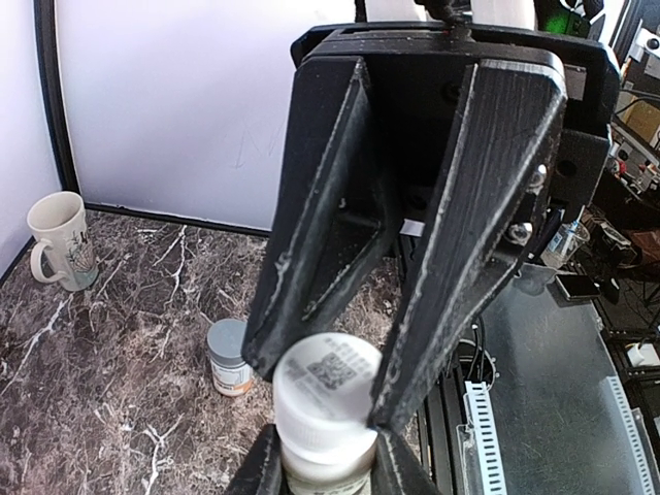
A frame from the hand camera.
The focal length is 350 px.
(1) I want to know how far the surface at (x=285, y=191) is from the camera. [metres]
Solution: 0.079
(2) From the camera, how far is the surface at (x=621, y=288)? [metres]
Solution: 2.124
(3) Of the surface at (x=345, y=399) and the surface at (x=510, y=370), which has the smaller depth?
Solution: surface at (x=345, y=399)
(4) Report the point-to-point distance between the surface at (x=345, y=399) and the surface at (x=510, y=370). [metres]
Solution: 0.577
(5) What depth would a depth sensor at the camera report for the surface at (x=271, y=260)? [metres]
Solution: 0.075
